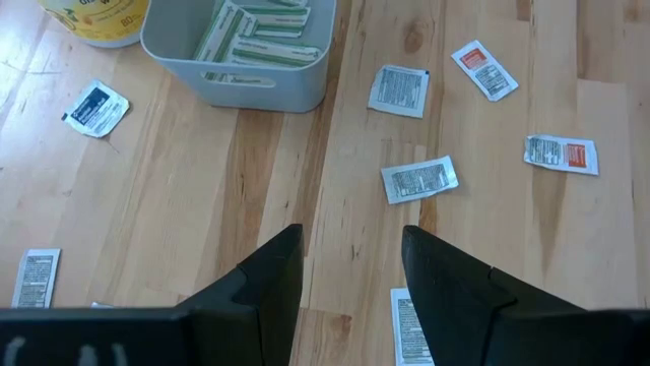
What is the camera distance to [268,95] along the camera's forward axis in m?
0.271

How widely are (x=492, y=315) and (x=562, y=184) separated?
0.922ft

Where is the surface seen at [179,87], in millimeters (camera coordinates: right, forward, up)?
(-143, 316, 94)

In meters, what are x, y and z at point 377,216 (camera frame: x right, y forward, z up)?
(0.042, 0.280, -0.026)

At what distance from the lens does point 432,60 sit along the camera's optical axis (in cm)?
31.4

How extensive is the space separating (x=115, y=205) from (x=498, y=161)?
1.119 feet

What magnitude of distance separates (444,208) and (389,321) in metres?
0.103

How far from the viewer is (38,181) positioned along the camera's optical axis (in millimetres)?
298

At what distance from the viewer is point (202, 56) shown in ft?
0.984

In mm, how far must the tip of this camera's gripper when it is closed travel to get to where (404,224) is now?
177

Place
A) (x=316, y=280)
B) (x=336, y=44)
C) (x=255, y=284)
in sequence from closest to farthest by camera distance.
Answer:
(x=255, y=284) → (x=316, y=280) → (x=336, y=44)

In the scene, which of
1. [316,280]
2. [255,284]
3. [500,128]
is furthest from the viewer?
[500,128]

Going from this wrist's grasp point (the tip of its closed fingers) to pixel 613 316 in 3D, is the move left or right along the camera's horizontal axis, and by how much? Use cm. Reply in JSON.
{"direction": "right", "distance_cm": 2.4}

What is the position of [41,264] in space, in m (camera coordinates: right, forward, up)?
(-0.245, 0.278, -0.068)

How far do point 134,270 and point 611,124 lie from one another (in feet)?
1.436

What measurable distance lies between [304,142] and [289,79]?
0.221 ft

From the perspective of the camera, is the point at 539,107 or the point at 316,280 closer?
the point at 316,280

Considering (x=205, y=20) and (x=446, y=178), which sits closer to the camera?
(x=446, y=178)

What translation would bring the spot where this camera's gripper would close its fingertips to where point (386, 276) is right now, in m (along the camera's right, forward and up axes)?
(0.038, 0.158, -0.055)

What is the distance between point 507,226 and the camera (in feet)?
0.899

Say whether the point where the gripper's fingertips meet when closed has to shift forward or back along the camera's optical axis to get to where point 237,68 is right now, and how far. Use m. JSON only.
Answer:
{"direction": "forward", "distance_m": 0.124}

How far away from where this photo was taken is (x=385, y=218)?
0.279 meters

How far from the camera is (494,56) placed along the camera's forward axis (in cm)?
31.3

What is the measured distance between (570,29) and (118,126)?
1.461 feet

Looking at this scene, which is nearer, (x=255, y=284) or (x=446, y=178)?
(x=255, y=284)

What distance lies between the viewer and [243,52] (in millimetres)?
308

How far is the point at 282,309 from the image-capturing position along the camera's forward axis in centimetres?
7.6
